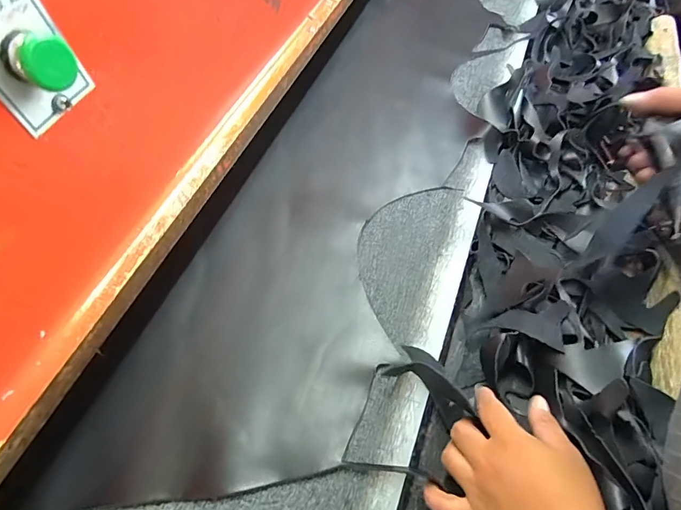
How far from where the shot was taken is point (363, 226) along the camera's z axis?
472mm

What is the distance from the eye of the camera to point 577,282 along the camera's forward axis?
41.6 centimetres

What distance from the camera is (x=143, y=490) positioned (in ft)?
1.115

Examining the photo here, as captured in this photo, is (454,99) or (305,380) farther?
(454,99)

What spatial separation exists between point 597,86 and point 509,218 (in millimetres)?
261

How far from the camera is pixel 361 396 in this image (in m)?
0.371

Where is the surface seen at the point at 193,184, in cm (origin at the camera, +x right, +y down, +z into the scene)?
(-14.8, -7.1, 43.0)

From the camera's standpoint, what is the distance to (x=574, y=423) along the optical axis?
1.098ft

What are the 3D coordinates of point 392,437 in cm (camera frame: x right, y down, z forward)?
(4.6, 15.8, 35.0)

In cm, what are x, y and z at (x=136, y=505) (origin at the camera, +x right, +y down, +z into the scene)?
(-15.8, 19.8, 33.6)

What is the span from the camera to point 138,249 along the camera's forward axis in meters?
0.389

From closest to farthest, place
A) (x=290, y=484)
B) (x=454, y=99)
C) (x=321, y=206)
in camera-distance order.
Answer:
1. (x=290, y=484)
2. (x=321, y=206)
3. (x=454, y=99)

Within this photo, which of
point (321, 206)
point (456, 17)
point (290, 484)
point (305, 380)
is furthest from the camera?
point (456, 17)

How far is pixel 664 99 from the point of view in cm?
34.8

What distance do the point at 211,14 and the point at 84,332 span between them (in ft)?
1.044

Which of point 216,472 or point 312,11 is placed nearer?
point 216,472

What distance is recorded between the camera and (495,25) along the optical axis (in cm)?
68.3

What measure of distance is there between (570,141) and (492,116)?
0.109 metres

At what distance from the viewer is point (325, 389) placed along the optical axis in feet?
1.242

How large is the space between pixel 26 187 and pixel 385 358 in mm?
307

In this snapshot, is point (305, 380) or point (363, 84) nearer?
point (305, 380)

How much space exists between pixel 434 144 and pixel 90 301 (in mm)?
425

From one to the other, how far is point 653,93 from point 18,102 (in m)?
0.500
